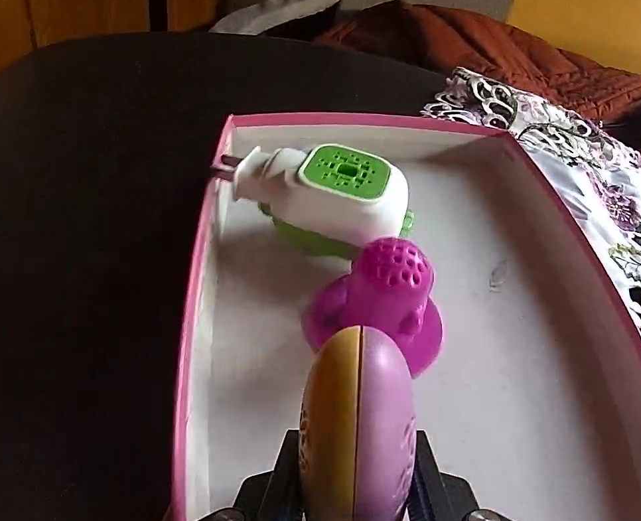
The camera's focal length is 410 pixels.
> Point to a pink-rimmed tray, then give the depth in m.
[582, 241], 0.186 metres
> For this image, determine the depth of point [53, 332].
Roughly 0.165 metres.
> Depth of point [300, 285] from the viewer?
It's roughly 0.185 metres from the lens.
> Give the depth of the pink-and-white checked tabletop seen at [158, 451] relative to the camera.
I can't tell, because I don't see any pink-and-white checked tabletop.
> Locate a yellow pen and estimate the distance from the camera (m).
This image doesn't seem to have a yellow pen in it.
